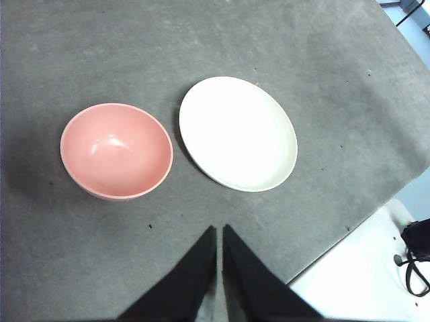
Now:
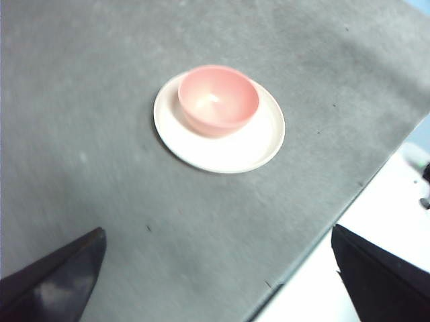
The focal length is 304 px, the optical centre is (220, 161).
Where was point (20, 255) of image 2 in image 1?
[17, 222]
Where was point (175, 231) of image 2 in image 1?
[175, 233]
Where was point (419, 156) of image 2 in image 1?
[402, 215]
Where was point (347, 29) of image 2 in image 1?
[369, 74]
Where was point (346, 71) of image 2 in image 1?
[359, 116]
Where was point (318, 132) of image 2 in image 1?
[323, 169]
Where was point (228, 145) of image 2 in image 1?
[241, 160]
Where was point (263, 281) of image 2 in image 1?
hidden
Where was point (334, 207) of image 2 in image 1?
[322, 245]
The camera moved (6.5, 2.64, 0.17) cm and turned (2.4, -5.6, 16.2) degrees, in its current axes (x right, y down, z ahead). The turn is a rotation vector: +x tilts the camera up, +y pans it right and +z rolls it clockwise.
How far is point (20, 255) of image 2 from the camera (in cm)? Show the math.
In image 1: (17, 222)
Lens distortion: small
With the camera's turn undone = (17, 222) rotated by (-2.4, 5.6, -16.2) degrees = (80, 280)
Parallax in x = 80 - 20 = 60 px
Pixels from centre = 80 - 220 = -140 px
Depth = (focal length * move right - pixels from centre * move ahead) / parallax = (304 * 6.5 - (-140) * 0.17) / 60 = (1976 - (-23.8)) / 60 = 1999.8 / 60 = 33.3 cm
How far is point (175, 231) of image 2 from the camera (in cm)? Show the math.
In image 1: (175, 233)
Lens distortion: small
With the camera's turn undone = (175, 233) rotated by (-2.4, 5.6, -16.2) degrees = (228, 252)
Parallax in x = 228 - 175 = 53 px
Pixels from centre = 228 - 220 = 8 px
Depth = (focal length * move right - pixels from centre * move ahead) / parallax = (304 * 6.5 - 8 * 0.17) / 53 = (1976 - 1.36) / 53 = 1974.64 / 53 = 37.3 cm
